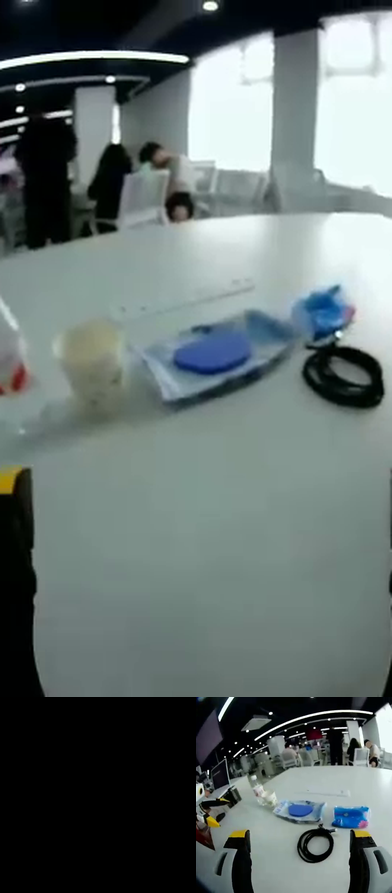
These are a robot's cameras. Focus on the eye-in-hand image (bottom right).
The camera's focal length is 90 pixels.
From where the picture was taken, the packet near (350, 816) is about 9 in away.
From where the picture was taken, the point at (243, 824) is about 14 in away.
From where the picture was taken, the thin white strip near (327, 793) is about 17 in away.
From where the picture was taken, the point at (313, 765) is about 90 in away.
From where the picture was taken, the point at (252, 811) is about 18 in away.
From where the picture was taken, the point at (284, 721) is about 122 in away.
